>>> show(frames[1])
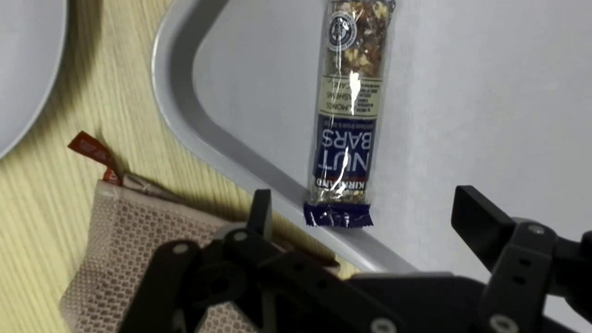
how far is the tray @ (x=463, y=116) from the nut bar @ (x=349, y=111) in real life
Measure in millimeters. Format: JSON {"value_mm": 80}
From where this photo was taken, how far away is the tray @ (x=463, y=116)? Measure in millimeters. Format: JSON {"value_mm": 218}
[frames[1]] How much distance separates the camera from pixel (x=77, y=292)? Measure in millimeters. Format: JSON {"value_mm": 223}
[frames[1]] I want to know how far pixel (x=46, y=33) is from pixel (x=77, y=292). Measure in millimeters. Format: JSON {"value_mm": 162}
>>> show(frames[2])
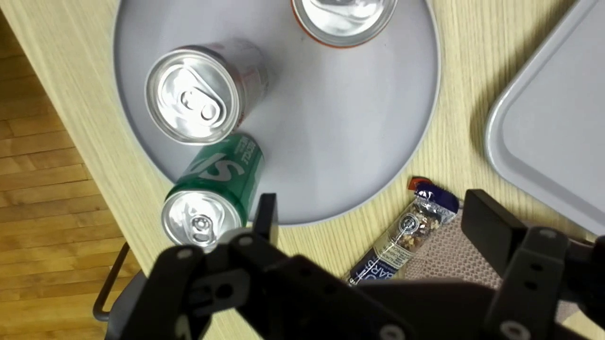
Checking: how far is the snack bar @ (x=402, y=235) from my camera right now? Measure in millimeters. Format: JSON {"value_mm": 328}
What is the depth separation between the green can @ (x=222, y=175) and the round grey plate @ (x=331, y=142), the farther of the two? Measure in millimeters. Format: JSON {"value_mm": 78}
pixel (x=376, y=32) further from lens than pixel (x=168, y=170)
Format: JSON {"value": false}
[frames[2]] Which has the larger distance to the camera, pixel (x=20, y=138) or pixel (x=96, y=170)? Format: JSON {"value": "pixel (x=20, y=138)"}
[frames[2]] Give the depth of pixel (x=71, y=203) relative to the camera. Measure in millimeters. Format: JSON {"value_mm": 1192}
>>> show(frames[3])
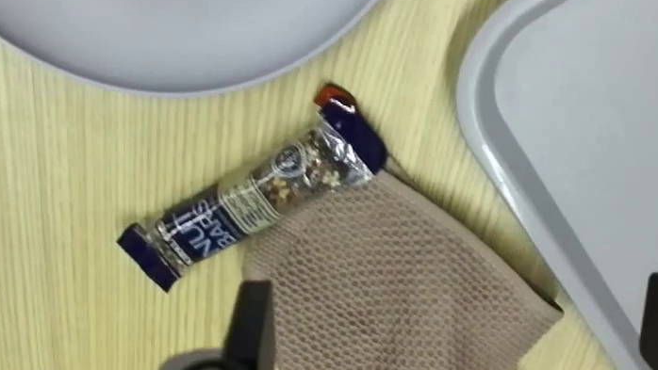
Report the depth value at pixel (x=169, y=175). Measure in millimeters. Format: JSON {"value_mm": 389}
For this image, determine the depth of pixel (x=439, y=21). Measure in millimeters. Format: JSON {"value_mm": 340}
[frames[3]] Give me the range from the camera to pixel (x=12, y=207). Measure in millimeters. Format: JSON {"value_mm": 406}
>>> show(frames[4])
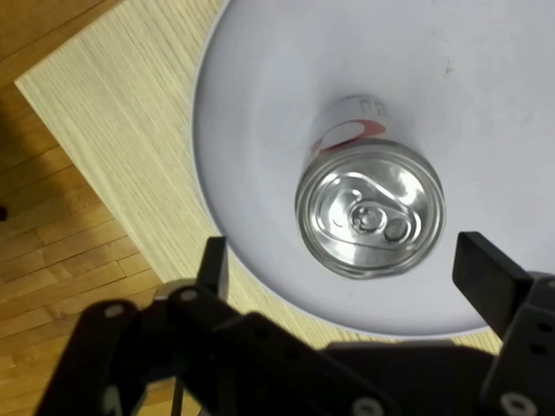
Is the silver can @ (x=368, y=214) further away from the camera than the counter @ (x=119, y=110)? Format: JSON {"value": false}
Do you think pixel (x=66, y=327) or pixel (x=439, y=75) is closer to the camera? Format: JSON {"value": "pixel (x=439, y=75)"}
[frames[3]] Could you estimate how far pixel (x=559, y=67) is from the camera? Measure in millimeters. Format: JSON {"value_mm": 343}
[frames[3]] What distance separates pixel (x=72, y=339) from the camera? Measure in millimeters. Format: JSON {"value_mm": 452}
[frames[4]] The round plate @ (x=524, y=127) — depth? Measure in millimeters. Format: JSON {"value_mm": 242}
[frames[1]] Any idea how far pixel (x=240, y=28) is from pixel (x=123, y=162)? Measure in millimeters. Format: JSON {"value_mm": 115}
